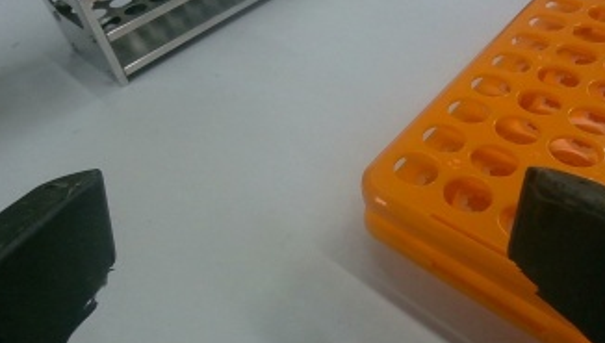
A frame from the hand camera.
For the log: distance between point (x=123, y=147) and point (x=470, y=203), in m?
0.219 meters.
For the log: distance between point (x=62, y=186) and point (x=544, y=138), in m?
0.178 meters.
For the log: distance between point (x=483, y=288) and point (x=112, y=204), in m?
0.202 meters.
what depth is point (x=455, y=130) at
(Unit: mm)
182 millimeters.
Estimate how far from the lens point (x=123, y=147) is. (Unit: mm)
270 millimeters.
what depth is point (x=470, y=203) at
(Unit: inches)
6.4 inches.
